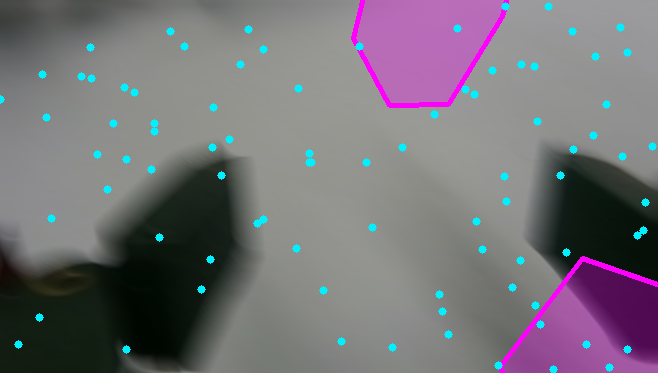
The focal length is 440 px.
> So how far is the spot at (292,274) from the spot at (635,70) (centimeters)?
15.0
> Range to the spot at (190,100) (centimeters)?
22.5
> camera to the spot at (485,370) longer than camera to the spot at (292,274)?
no
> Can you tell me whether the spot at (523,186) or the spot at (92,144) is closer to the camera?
spot at (523,186)
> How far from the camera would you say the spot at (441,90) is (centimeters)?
17.8
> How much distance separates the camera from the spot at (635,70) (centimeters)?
15.4
